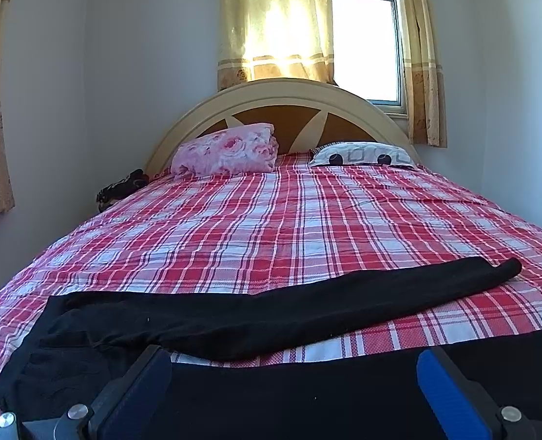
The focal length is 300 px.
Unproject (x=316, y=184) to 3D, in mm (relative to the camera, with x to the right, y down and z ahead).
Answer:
(176, -142, 1175)

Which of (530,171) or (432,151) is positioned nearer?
(530,171)

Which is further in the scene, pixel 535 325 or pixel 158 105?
pixel 158 105

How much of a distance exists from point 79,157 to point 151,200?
1.240 metres

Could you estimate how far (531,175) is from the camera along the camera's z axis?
1.401 metres

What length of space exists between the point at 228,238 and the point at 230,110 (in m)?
1.456

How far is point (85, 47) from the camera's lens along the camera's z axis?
5.777 ft

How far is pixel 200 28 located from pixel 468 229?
80.69 inches

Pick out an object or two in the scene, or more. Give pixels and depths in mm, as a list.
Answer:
- pants (290, 403): 245 mm

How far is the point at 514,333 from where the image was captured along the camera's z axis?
10.19 inches

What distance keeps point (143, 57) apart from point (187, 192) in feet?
4.532

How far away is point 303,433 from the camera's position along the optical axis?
214mm

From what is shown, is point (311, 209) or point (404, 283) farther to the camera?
point (311, 209)

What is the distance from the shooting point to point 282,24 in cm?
171.9

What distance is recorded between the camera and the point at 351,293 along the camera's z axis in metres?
0.404

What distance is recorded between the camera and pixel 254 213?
878mm

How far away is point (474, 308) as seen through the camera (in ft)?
1.043

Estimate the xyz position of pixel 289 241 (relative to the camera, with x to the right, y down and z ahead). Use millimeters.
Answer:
(40, 48, 657)
